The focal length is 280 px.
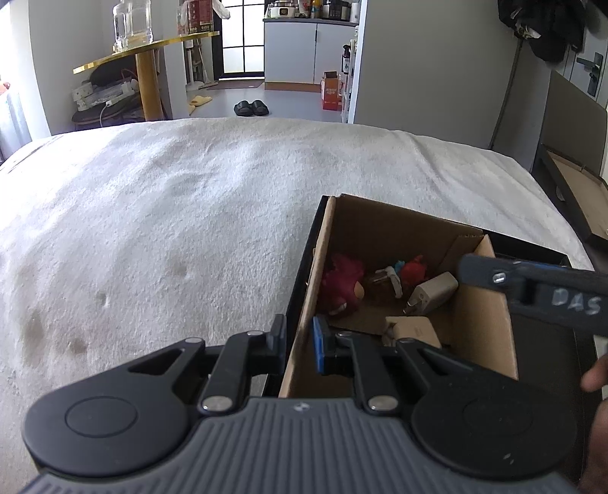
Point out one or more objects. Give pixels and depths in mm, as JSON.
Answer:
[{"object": "black tray", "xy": [532, 254], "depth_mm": 317}, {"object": "white blanket", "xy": [171, 197], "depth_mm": 405}]

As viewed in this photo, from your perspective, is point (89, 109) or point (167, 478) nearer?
point (167, 478)

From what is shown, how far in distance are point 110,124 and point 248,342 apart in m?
1.475

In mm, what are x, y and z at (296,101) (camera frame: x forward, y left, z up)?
(2159, 22, 1281)

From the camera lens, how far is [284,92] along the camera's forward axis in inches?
93.21

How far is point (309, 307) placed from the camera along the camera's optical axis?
15.8cm

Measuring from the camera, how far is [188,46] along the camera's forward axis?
2.223 m

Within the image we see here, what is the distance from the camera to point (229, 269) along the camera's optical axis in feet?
0.999

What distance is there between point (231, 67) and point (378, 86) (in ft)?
7.283

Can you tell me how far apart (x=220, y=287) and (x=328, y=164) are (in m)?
0.324

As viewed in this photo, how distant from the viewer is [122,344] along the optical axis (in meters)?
0.234

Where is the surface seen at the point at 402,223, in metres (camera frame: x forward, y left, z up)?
(0.239, -0.091, 0.026)

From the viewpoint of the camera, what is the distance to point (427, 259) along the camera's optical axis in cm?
25.7

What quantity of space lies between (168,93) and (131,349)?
1700 mm

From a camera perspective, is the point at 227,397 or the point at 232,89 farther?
the point at 232,89

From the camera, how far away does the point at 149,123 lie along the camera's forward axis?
26.15 inches

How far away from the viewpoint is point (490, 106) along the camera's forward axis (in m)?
1.231

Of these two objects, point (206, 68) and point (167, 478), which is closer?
point (167, 478)
